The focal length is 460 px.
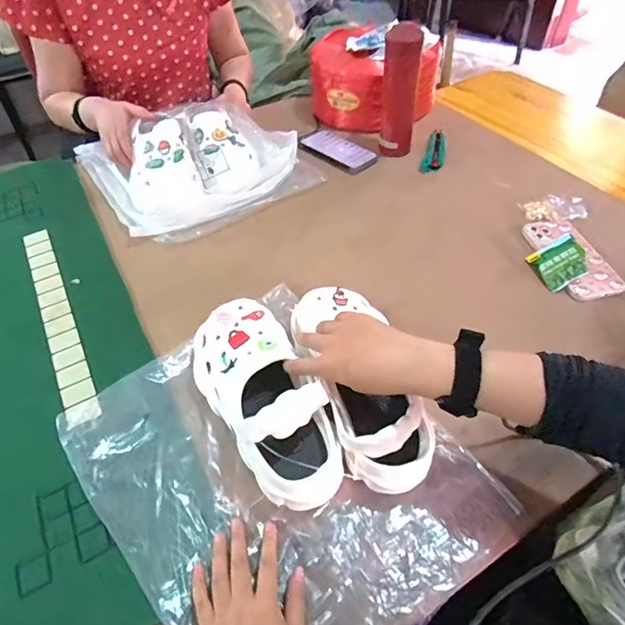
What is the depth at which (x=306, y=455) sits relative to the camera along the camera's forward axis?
0.470 metres

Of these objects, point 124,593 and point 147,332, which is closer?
point 124,593

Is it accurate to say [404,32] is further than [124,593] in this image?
Yes

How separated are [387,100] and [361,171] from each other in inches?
5.16

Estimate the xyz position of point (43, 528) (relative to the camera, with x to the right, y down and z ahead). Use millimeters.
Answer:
(-273, 219, 465)

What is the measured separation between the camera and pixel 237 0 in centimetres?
165.0

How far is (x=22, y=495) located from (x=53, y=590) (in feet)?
0.343

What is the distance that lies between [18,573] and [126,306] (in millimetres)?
338

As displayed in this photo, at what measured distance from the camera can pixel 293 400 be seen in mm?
438

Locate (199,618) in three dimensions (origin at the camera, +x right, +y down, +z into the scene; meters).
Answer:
(-0.103, 0.275, 0.418)

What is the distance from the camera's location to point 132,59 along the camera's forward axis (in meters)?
0.887

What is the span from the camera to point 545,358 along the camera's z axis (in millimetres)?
384

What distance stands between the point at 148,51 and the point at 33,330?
0.609 metres

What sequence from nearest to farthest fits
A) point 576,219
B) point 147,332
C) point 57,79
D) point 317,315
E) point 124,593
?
point 124,593
point 317,315
point 147,332
point 576,219
point 57,79

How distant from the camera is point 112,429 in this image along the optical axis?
1.714 feet

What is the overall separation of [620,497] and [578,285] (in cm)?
30.0

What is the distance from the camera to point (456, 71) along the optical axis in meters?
2.339

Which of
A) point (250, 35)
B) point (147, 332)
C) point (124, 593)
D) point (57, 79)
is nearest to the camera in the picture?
point (124, 593)

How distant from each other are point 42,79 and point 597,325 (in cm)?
108.5

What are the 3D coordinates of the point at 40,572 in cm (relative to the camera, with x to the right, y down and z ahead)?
(-26.2, 25.0, 44.3)

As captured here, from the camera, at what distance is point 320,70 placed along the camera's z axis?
2.938 ft

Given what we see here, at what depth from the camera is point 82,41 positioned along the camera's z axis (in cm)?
84.4

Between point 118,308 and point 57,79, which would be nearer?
point 118,308
